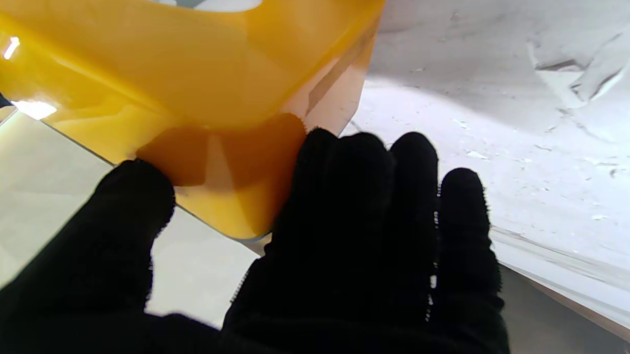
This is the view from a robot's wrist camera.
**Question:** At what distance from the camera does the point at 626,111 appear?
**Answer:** ~0.118 metres

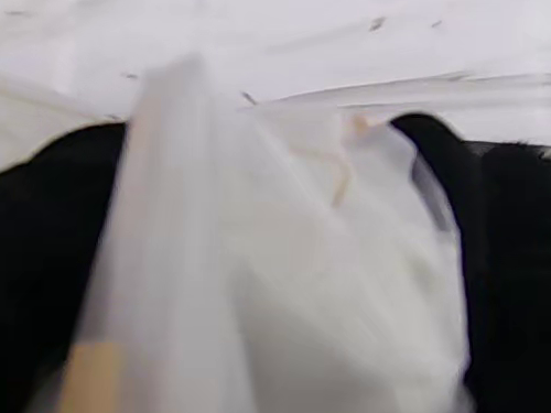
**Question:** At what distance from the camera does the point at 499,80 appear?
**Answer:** ~0.303 metres

